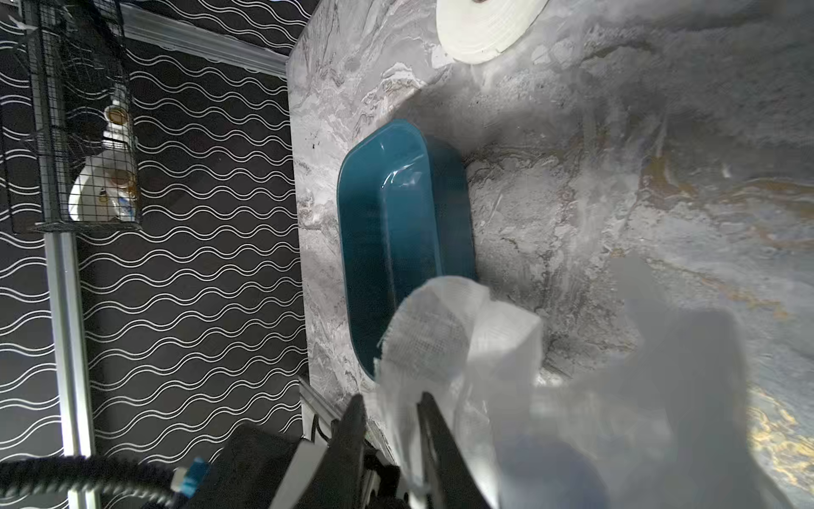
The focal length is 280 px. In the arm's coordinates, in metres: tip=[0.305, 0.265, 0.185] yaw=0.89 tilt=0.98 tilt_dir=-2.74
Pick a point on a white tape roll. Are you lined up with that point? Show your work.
White tape roll: at (479, 27)
Going straight down, the gripper lands at: (593, 317)
Offset right in the image ≈ -0.088 m
Offset up in the image ≈ 0.220 m
Image right, in the arm's axes = (cos(yaw), sin(yaw)) = (cos(0.89), sin(0.89)) = (0.629, 0.777)
Image up, in the arm's axes = (-sin(yaw), cos(yaw)) = (-0.777, 0.629)
Move = offset right · image right + offset up · image up = -0.088 · (0.629, 0.777) + 0.220 · (-0.777, 0.629) = (-0.226, 0.070) m
Target = tip + move = (0.305, 0.265) + (-0.226, 0.070) = (0.079, 0.335) m
Length of the move = √((-0.226)² + 0.070²) = 0.237 m
Lined up (within 0.02 m)? 0.237 ≥ 0.02, so no
